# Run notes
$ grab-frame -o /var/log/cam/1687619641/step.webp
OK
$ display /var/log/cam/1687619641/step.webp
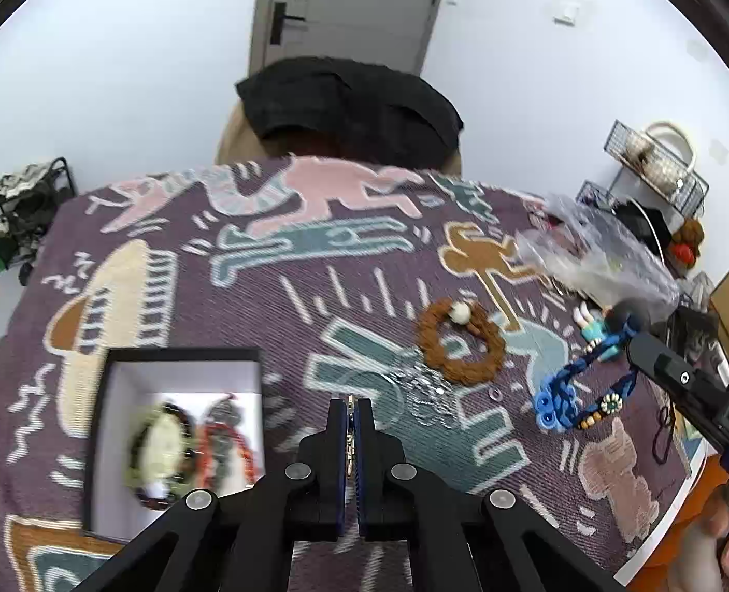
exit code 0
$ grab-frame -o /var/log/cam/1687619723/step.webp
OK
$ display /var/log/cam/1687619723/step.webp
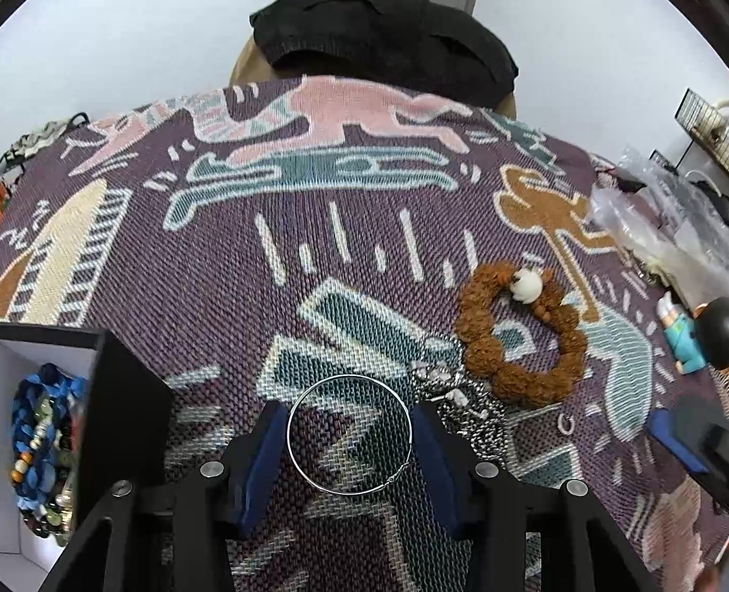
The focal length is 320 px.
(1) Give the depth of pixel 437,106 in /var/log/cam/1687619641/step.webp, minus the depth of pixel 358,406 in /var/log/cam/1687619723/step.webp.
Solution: 0.472 meters
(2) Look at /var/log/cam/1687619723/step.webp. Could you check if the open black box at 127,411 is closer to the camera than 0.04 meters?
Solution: No
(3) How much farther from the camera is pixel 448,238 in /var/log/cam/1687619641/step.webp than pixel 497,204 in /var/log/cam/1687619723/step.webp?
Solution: 0.162 meters
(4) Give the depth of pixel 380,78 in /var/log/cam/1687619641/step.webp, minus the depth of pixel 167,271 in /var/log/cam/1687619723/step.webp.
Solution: 0.419 meters
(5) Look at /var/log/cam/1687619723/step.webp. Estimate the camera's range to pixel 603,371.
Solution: ~0.166 meters
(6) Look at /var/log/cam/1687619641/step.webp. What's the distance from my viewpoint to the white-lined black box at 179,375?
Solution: ~0.176 meters
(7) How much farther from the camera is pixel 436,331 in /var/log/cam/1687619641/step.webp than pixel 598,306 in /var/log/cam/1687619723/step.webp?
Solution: 0.069 meters
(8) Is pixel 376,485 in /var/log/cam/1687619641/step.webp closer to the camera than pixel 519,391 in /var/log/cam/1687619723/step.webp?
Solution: Yes
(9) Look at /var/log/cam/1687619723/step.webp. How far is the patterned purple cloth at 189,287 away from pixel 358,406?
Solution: ~0.110 meters
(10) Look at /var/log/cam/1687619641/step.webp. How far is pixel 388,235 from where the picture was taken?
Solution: ~0.380 meters
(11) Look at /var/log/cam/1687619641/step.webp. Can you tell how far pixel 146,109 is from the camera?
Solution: ~1.079 meters
